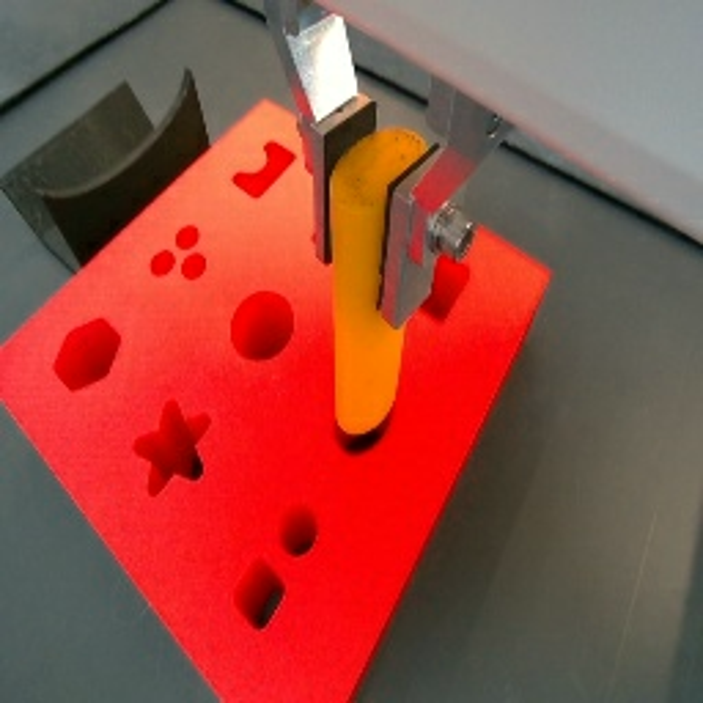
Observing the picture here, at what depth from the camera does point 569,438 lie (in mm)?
258

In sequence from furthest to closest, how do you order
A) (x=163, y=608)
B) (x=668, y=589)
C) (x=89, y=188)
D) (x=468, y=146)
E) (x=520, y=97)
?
(x=89, y=188) > (x=668, y=589) > (x=163, y=608) > (x=468, y=146) > (x=520, y=97)

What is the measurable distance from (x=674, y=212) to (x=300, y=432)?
169 millimetres

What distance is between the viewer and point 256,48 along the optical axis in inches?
17.78

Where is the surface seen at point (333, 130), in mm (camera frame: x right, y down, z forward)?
(-3, -50, 127)

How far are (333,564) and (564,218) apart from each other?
275 mm

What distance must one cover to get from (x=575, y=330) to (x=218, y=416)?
0.235 m

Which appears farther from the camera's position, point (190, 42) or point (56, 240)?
point (190, 42)

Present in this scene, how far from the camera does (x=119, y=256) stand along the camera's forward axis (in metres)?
0.262

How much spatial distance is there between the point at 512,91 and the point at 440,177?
0.129 feet

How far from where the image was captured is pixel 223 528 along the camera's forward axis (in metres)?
0.191

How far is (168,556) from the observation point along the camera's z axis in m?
0.187

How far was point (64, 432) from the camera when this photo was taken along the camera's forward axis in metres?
0.213

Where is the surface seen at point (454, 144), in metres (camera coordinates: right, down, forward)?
(0.027, -0.038, 0.103)

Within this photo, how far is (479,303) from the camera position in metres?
0.240

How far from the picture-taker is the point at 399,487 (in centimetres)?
19.8

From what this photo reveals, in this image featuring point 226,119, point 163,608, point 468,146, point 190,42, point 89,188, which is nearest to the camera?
point 468,146

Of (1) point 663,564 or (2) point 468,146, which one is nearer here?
(2) point 468,146

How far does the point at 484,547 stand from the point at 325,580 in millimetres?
99

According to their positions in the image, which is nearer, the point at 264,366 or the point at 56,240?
the point at 264,366

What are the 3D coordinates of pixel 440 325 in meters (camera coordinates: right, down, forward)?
(0.053, -0.012, 0.235)

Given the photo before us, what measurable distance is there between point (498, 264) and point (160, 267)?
0.205m

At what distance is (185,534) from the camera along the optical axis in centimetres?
19.1
